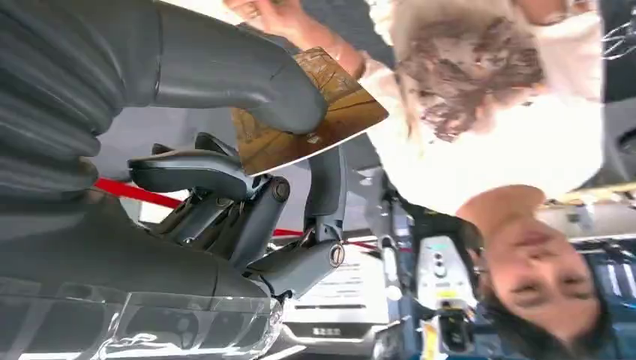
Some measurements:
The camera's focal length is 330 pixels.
Question: How far off is the spot at (385, 95) from whoever took this picture, in mm?
Answer: 714

